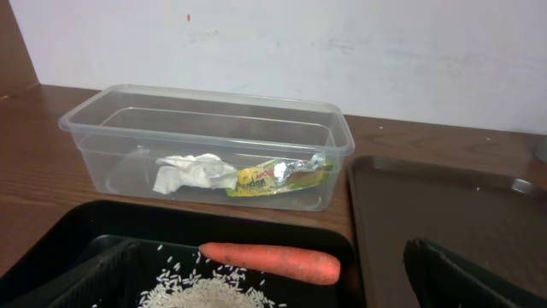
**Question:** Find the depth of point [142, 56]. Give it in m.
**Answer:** 0.579 metres.

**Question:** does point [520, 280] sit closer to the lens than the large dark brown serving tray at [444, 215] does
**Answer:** Yes.

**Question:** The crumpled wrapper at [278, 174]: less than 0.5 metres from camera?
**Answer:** Yes.

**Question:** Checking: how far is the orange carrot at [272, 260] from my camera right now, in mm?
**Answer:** 259 millimetres.

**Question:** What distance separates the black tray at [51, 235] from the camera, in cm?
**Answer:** 23.8 centimetres.

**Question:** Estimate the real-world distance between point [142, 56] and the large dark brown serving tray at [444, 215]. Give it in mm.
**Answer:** 619 millimetres.

